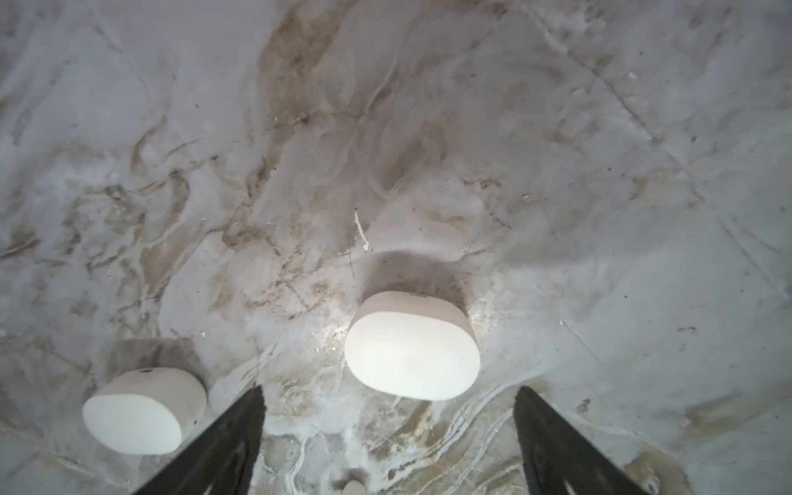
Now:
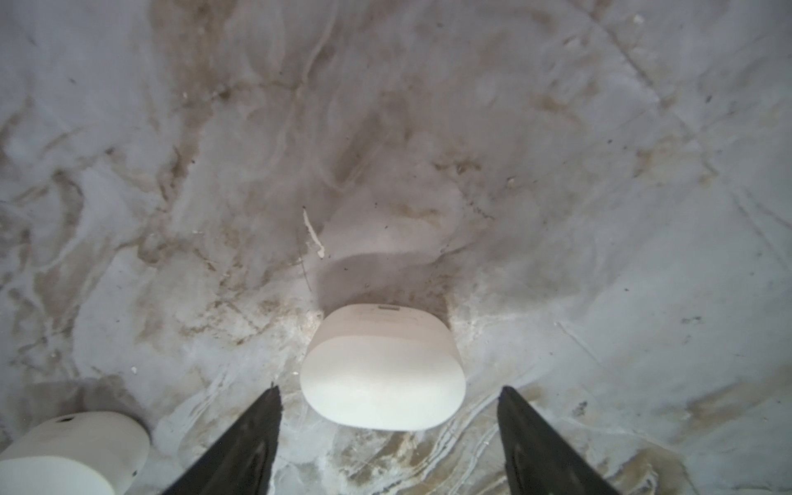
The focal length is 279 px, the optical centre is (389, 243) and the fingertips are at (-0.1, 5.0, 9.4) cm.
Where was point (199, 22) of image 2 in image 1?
[293, 68]
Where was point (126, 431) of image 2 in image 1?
[190, 387]
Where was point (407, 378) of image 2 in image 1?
[432, 351]
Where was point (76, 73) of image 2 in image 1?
[201, 100]
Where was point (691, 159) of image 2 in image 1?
[680, 186]
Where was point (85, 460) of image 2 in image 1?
[163, 402]
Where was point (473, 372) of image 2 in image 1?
[486, 361]
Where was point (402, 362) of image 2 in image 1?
[429, 340]
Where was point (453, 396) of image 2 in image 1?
[470, 372]
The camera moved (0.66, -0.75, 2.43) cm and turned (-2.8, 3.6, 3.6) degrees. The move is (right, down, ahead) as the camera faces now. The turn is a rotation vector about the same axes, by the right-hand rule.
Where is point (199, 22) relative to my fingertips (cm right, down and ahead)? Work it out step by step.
Same point in image 1: (293, 68)
Lens distortion: small
With the camera's turn undone = (293, 68) rotated by (2.8, -3.6, -3.6) degrees = (257, 51)
Disparity in x = 257 - 199 = 58 px
Pixels from centre = 257 - 389 = -132 px
Depth = (focal length · move right - pixels from centre · move ahead) / disparity = (279 · 0.66 - (-132) · 2.43) / 58 = (184.14 - (-320.76)) / 58 = 504.9 / 58 = 8.7 cm
Right of the camera ≈ -6.0 cm
Down from the camera ≈ -6.5 cm
Offset = (right, down, depth) - fingertips = (-6.0, -6.5, 8.7) - (-0.1, 5.0, 9.4) = (-5.9, -11.5, -0.7) cm
Between the fingers? no
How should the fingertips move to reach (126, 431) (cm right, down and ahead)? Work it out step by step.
Same point in image 1: (190, 387)
Lens distortion: small
With the camera's turn undone = (190, 387) rotated by (2.8, -3.6, -3.6) degrees = (177, 389)
Disparity in x = 177 - 126 = 51 px
Pixels from centre = 177 - 389 = -212 px
Depth = (focal length · move right - pixels from centre · move ahead) / disparity = (279 · 0.66 - (-212) · 2.43) / 51 = (184.14 - (-515.16)) / 51 = 699.3 / 51 = 13.7 cm
Right of the camera ≈ -13.0 cm
Down from the camera ≈ 8.7 cm
Offset = (right, down, depth) - fingertips = (-13.0, 8.7, 13.7) - (-0.1, 5.0, 9.4) = (-12.9, 3.7, 4.3) cm
Between the fingers? no
